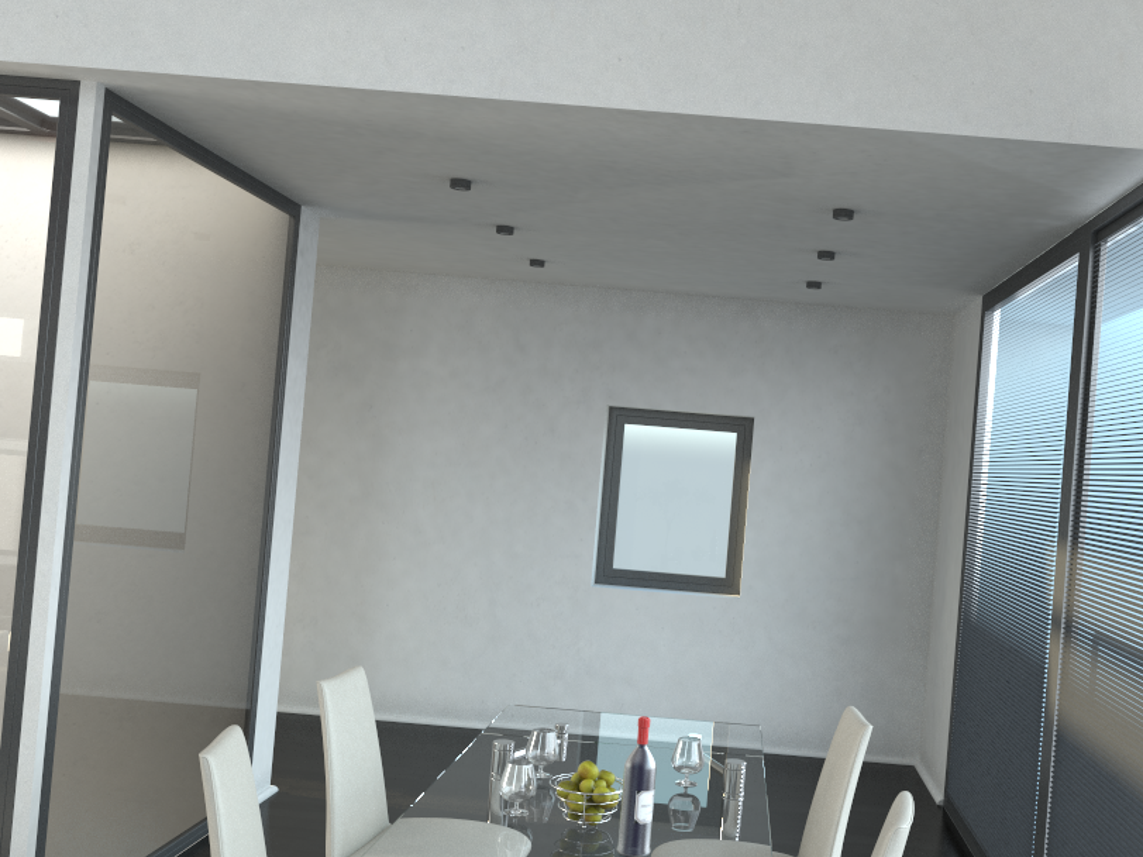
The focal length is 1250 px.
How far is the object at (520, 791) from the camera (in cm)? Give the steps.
Edges: (510, 761), (510, 815)
Real size ≈ 14.0 cm
Apparent size = 815 - 761 = 54 px
Depth = focal length · real size / apparent size = 1250 · 14.0 / 54 = 324.1 cm
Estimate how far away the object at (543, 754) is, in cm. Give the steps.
Edges: (538, 727), (538, 777)
Real size ≈ 14.5 cm
Apparent size = 777 - 727 = 50 px
Depth = focal length · real size / apparent size = 1250 · 14.5 / 50 = 362.5 cm
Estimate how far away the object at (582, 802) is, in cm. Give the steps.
Edges: (554, 796), (621, 796)
Real size ≈ 17.2 cm
Apparent size = 621 - 554 = 67 px
Depth = focal length · real size / apparent size = 1250 · 17.2 / 67 = 320.9 cm
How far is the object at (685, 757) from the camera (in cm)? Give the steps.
Edges: (687, 734), (687, 787)
Real size ≈ 15.5 cm
Apparent size = 787 - 734 = 53 px
Depth = focal length · real size / apparent size = 1250 · 15.5 / 53 = 365.6 cm
